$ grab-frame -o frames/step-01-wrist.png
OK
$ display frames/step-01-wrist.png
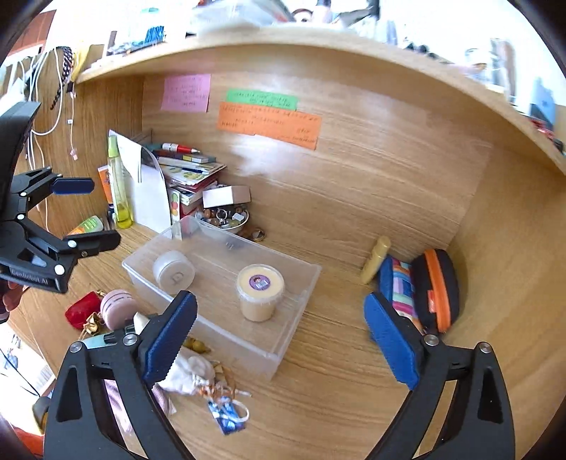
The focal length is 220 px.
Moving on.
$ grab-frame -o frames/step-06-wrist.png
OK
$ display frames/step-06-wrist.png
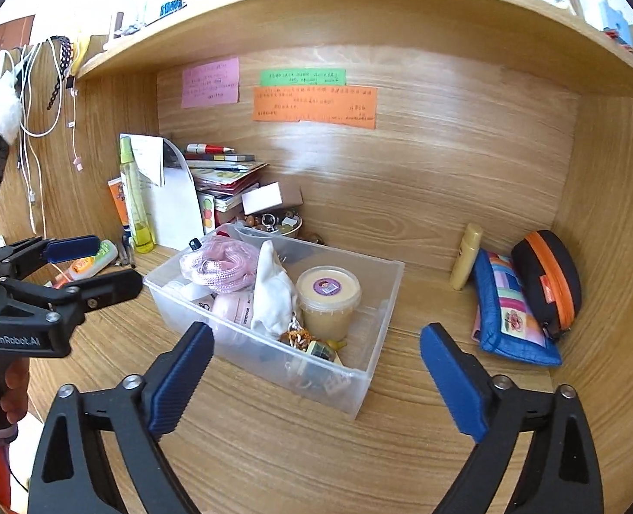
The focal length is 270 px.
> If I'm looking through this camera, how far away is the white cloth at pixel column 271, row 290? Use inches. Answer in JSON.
{"value_in": 9.7}
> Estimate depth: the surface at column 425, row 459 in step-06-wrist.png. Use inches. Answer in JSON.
{"value_in": 6.8}
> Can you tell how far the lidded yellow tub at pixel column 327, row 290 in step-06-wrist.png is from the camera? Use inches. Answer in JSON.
{"value_in": 10.7}
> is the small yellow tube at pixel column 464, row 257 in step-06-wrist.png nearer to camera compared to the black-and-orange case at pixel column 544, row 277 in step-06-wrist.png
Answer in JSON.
{"value": false}
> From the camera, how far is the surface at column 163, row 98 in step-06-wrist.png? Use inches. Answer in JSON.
{"value_in": 17.3}
